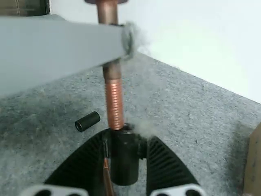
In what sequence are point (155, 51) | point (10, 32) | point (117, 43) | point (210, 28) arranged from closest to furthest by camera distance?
point (10, 32), point (117, 43), point (210, 28), point (155, 51)

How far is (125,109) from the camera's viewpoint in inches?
12.79

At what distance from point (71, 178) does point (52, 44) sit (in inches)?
2.18

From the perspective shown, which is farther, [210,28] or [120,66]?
[210,28]

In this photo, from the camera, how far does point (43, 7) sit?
66.9 cm

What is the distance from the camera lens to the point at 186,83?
443 mm

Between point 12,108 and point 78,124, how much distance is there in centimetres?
11.3

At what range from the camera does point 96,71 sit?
0.42m

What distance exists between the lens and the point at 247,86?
1.354 feet

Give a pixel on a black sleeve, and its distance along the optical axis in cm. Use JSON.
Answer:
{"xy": [124, 157], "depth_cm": 11.2}

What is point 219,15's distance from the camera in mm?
385

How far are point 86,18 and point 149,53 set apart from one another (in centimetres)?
25.2

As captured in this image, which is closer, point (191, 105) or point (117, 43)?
point (117, 43)

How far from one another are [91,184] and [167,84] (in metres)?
0.36

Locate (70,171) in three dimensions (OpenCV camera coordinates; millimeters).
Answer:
(-29, 33, 83)

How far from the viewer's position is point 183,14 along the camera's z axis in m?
0.42

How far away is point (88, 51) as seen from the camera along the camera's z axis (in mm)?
76

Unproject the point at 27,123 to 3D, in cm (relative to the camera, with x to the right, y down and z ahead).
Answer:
(-15.3, 3.6, 26.3)
